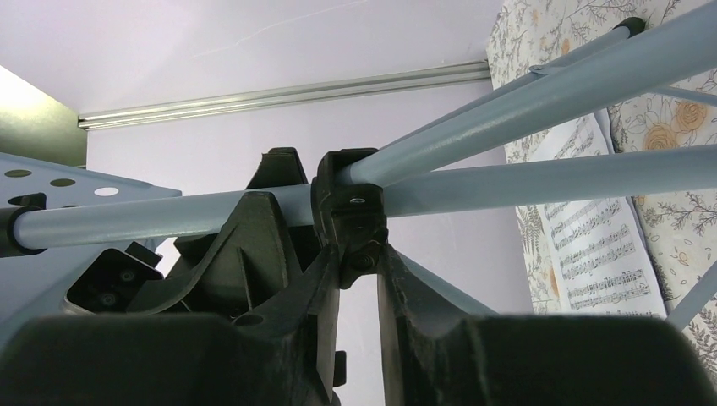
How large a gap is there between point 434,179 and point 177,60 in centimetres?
72.0

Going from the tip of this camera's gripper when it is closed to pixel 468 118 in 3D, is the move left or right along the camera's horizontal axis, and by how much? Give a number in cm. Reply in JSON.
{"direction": "right", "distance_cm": 3.5}

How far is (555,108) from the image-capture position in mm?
101

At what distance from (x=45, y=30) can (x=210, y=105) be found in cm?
29.6

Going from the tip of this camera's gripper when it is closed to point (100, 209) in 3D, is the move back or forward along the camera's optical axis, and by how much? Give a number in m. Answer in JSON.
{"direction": "forward", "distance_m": 0.022}

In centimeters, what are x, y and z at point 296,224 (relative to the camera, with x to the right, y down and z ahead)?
(-2.9, 0.8, 16.5)

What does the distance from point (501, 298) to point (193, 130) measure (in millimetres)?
757

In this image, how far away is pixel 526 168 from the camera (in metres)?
0.159

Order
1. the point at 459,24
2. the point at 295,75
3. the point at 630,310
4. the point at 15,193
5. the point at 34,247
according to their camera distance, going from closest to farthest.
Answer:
the point at 34,247, the point at 15,193, the point at 630,310, the point at 459,24, the point at 295,75

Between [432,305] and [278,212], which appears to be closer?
[432,305]

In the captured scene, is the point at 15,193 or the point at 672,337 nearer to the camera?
the point at 672,337

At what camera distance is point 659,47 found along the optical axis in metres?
0.087

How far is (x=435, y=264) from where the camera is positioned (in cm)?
72.4

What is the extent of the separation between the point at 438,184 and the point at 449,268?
1.940 feet

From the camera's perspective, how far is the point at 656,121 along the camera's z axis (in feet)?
1.015

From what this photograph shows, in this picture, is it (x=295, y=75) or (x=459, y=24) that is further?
(x=295, y=75)

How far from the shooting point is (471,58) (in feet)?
2.554

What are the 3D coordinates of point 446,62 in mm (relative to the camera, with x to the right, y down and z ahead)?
(180, -311, 783)

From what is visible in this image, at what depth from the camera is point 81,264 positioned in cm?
21.7

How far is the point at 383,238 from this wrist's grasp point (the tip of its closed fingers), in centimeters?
1.4

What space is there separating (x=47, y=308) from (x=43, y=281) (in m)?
0.015

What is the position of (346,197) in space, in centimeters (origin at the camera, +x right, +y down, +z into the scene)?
(-0.6, -0.4, 13.7)

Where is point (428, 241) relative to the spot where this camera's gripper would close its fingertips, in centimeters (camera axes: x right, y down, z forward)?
(13.4, 5.0, 58.5)

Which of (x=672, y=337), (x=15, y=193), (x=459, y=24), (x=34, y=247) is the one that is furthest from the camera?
(x=459, y=24)

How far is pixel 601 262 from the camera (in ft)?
1.348

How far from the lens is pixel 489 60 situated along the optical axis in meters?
0.741

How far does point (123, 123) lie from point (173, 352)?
3.296 ft
